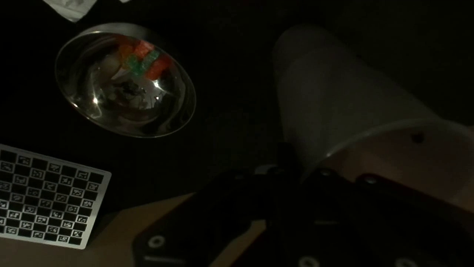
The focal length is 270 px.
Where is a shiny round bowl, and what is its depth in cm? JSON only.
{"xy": [139, 106], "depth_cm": 28.2}
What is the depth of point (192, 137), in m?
0.38
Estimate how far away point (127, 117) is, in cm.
27.9
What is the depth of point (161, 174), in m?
0.45
